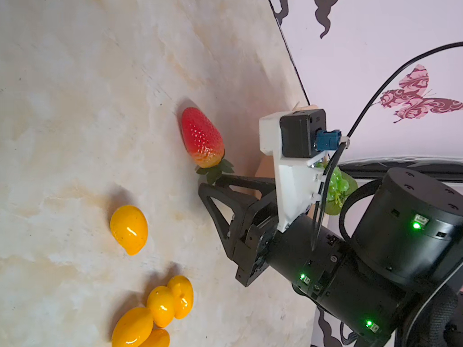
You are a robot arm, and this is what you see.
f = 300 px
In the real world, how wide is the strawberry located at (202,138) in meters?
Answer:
approx. 0.038 metres
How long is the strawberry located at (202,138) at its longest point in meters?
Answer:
approx. 0.078 metres
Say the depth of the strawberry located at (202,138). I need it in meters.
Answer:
approx. 0.295 metres
